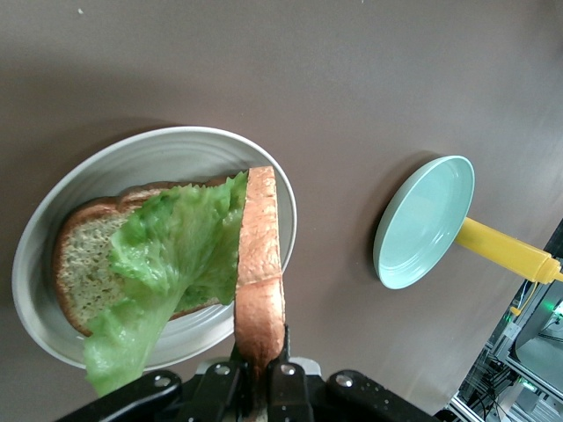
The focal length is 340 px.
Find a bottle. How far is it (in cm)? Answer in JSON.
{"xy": [506, 251], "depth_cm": 51.2}
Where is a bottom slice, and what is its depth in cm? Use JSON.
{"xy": [84, 255], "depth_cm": 20.4}
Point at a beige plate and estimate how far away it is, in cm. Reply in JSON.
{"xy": [176, 145], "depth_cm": 21.4}
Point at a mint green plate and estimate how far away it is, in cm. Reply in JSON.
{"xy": [422, 224], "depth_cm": 49.3}
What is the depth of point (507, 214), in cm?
71.7
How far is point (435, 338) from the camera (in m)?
0.807
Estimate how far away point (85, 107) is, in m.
0.192
